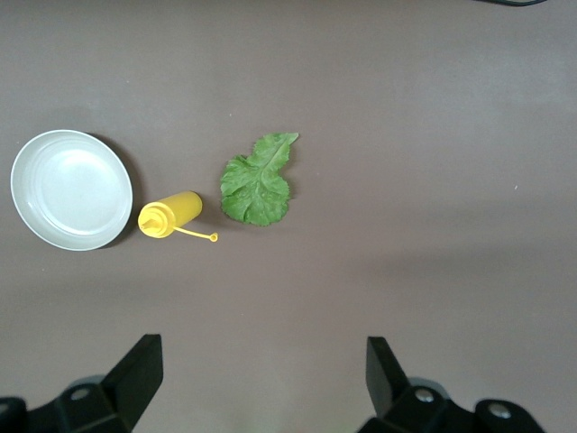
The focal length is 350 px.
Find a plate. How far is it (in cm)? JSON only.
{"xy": [70, 187], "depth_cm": 57.9}
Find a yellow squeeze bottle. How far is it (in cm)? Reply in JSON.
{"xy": [165, 216], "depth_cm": 44.5}
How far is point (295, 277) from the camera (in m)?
0.611
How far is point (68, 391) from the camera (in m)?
0.105
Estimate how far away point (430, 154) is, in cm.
56.4
